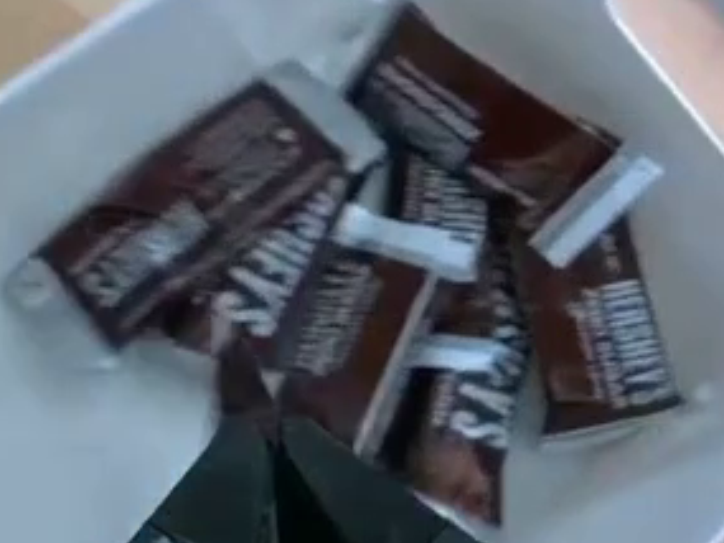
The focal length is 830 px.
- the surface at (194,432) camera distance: 0.19 m
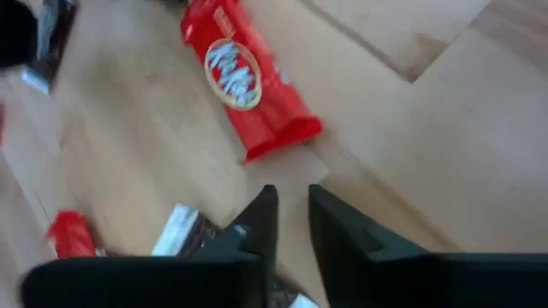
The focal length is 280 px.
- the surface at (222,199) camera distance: 0.14 m
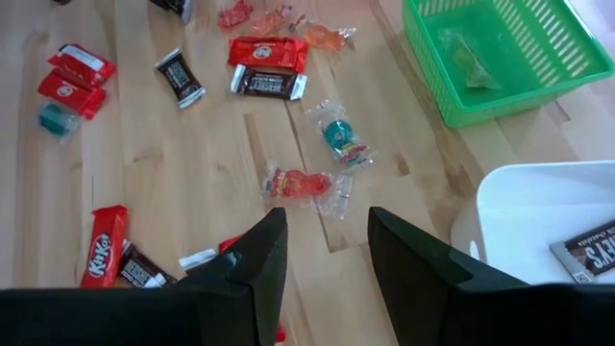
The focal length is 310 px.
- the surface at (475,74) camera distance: 0.27 m
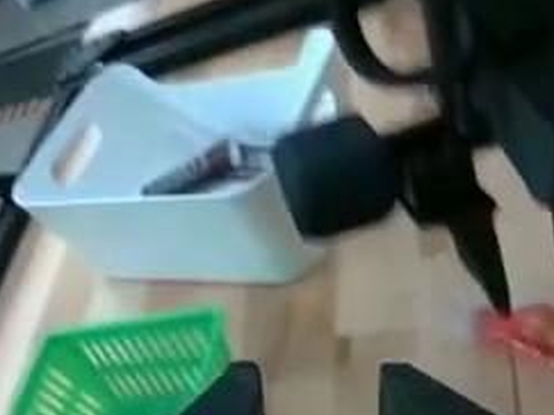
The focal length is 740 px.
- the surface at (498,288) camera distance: 0.31 m
